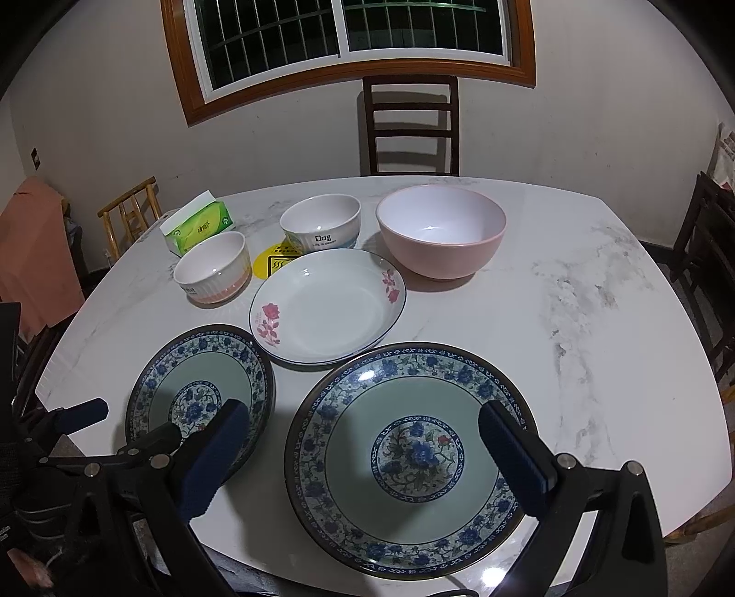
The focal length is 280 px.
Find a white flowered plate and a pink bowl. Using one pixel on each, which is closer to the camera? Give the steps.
White flowered plate: at (325, 307), depth ≈ 32.3 cm
Pink bowl: at (440, 231), depth ≈ 37.1 cm
Compare the depths: 32.3 < 37.1
Closer to the camera: white flowered plate
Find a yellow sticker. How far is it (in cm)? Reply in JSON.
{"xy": [274, 257], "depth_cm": 41.8}
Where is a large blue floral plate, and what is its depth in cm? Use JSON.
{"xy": [207, 365], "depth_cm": 28.2}
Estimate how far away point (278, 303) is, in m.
0.328
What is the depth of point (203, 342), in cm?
29.7
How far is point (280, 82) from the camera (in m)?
0.811
